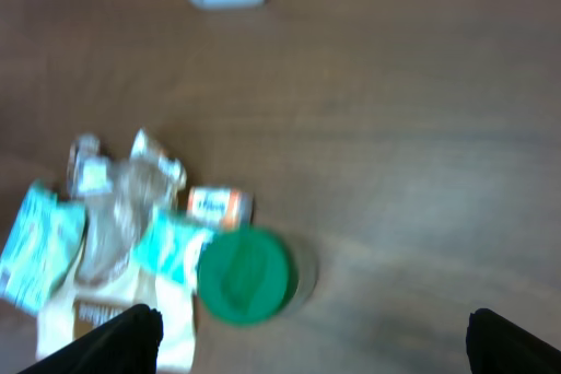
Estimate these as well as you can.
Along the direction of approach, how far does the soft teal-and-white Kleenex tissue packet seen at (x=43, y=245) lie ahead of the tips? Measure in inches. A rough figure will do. 9
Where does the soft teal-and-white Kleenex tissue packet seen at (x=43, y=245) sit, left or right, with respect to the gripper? left
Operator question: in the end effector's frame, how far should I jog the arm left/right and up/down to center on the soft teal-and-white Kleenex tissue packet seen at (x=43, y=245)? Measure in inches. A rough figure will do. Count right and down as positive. -11, 5
